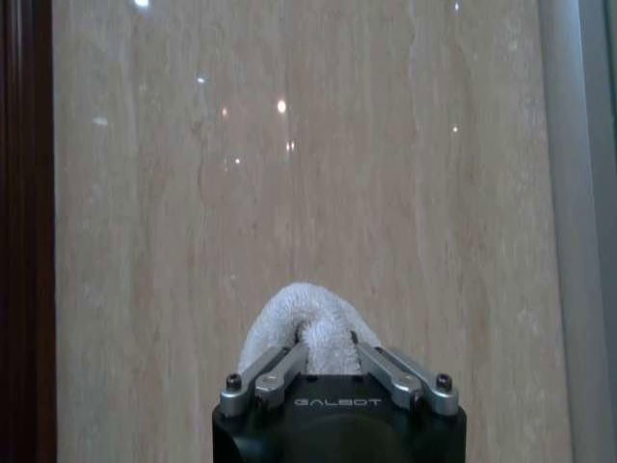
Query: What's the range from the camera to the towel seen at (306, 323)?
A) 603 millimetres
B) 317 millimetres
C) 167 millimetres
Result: C
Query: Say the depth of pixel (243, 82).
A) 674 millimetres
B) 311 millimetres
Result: B
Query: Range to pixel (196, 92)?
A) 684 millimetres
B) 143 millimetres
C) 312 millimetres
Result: C
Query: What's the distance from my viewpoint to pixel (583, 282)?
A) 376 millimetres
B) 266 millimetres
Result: B
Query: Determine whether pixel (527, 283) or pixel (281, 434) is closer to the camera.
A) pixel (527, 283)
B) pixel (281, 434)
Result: B
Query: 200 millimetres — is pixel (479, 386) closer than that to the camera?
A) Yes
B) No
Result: B
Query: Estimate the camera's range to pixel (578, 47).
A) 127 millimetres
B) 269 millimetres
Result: B
